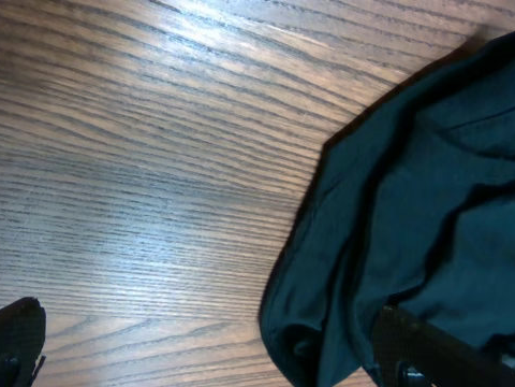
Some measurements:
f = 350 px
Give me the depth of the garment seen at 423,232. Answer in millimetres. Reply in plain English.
From the viewpoint of this photo, the garment seen at 423,232 is 197 mm away.
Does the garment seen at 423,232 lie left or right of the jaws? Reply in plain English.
With the gripper as reference, the garment seen at 423,232 sits to the right.
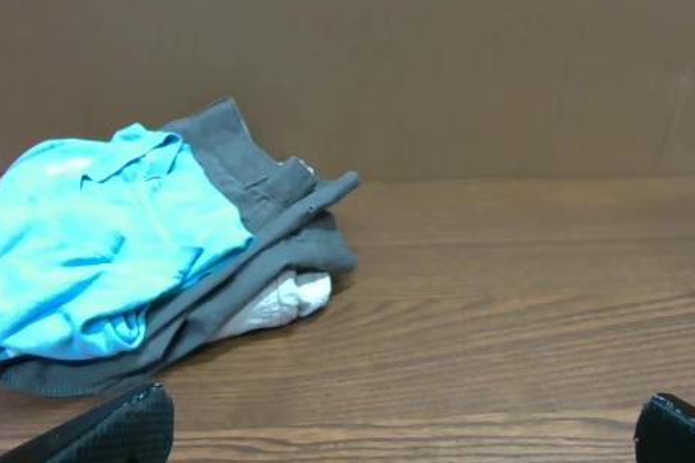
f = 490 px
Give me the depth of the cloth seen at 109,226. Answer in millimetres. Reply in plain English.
From the viewpoint of this photo, the cloth seen at 109,226 is 333 mm away.
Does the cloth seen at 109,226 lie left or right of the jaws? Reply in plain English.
With the gripper as reference, the cloth seen at 109,226 sits to the left.
